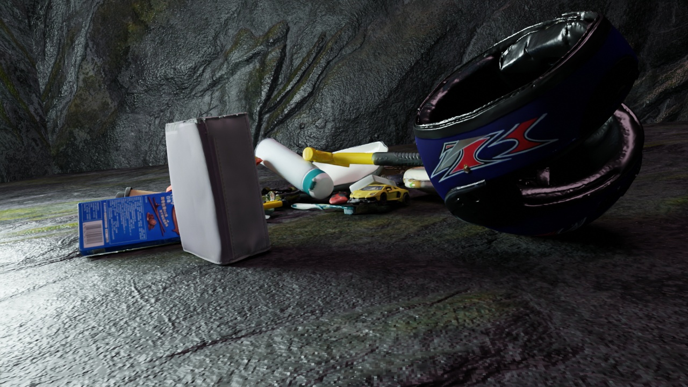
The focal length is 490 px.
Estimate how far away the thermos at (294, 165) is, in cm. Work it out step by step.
Edges: (257, 144), (331, 193)
Real span parallel to the image plane ≈ 20.0 cm
Apparent span = √((331 − 257)² + (193 − 144)²) = 89 px
Depth = focal length × real span / apparent span = 490 × 20.0 / 89 = 110.1 cm
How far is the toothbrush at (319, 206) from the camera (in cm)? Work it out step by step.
Edges: (291, 206), (355, 210)
Real span parallel to the image plane ≈ 12.8 cm
Apparent span = √((355 − 291)² + (210 − 206)²) = 64 px
Depth = focal length × real span / apparent span = 490 × 12.8 / 64 = 98.0 cm
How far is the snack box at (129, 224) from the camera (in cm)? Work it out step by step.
Edges: (78, 229), (175, 214)
Real span parallel to the image plane ≈ 15.9 cm
Apparent span = √((175 − 78)² + (229 − 214)²) = 98 px
Depth = focal length × real span / apparent span = 490 × 15.9 / 98 = 79.5 cm
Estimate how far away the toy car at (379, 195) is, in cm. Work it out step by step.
Edges: (350, 194), (409, 194)
Real span parallel to the image plane ≈ 11.2 cm
Apparent span = 409 − 350 = 59 px
Depth = focal length × real span / apparent span = 490 × 11.2 / 59 = 93.0 cm
